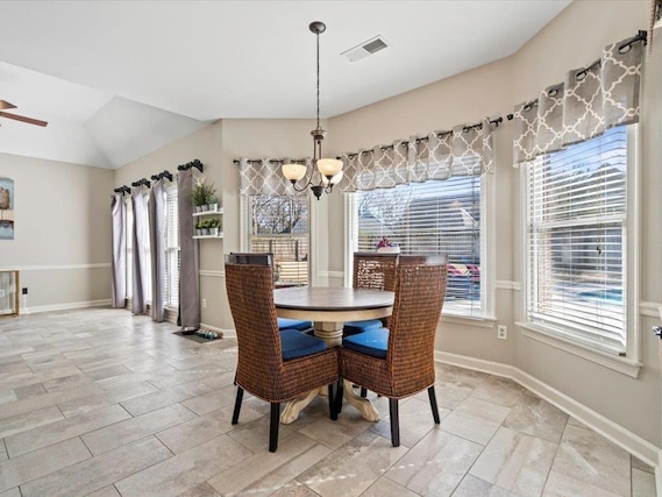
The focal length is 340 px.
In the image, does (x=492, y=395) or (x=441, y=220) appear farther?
(x=441, y=220)

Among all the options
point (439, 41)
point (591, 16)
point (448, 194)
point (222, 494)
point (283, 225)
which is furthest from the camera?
point (283, 225)

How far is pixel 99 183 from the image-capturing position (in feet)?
22.0

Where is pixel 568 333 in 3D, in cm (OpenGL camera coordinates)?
(163, -59, -240)

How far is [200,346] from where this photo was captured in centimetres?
400

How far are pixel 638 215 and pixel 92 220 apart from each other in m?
7.93

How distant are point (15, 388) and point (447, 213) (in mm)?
4091

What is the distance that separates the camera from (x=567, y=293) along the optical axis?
8.09 feet

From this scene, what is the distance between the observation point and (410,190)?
3.65 metres

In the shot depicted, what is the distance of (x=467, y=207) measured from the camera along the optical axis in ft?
10.7

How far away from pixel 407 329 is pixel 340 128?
118 inches

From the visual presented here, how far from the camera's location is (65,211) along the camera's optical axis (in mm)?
6274

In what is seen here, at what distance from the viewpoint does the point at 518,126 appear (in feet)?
8.81

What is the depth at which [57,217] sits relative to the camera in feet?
20.3

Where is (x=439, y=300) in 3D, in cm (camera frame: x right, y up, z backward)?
(65, -32, -209)

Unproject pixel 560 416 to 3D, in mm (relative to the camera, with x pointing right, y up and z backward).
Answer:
(1530, -1121, -2325)

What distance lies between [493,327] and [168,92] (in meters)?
4.04

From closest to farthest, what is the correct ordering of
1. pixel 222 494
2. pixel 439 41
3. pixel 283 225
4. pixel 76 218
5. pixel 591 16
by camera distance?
pixel 222 494 → pixel 591 16 → pixel 439 41 → pixel 283 225 → pixel 76 218

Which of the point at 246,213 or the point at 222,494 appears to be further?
the point at 246,213

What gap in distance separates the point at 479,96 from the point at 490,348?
228 centimetres

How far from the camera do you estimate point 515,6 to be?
2.38 m

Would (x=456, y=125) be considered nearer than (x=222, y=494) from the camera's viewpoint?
No

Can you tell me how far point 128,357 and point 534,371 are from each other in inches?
151
